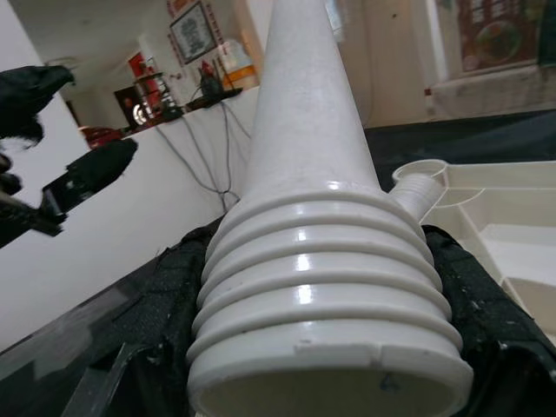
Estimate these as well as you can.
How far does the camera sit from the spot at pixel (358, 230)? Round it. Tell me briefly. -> About 6 cm from the camera.
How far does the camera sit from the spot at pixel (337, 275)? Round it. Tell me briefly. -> About 6 cm from the camera.
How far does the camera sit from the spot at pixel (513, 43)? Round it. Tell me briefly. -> About 80 cm from the camera.
